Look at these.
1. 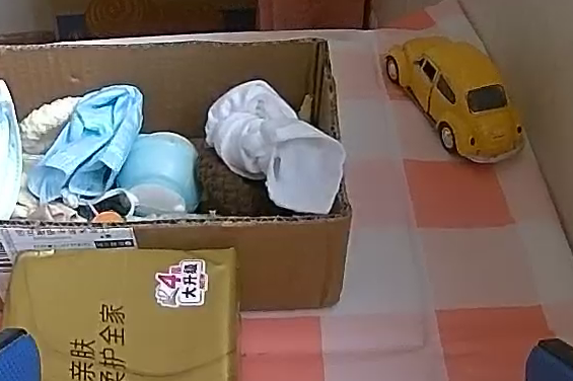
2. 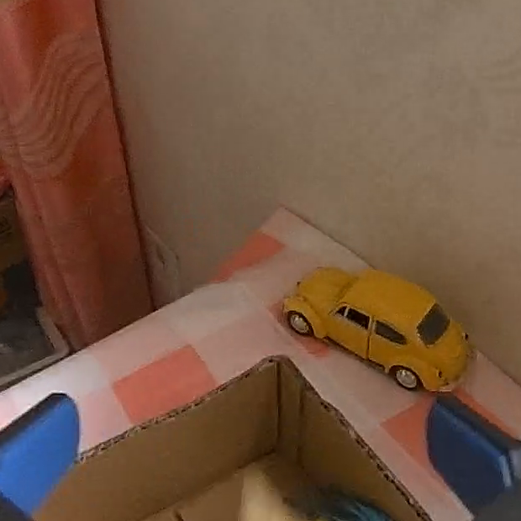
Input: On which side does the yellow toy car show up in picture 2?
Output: Right.
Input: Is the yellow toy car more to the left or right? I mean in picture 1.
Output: Right.
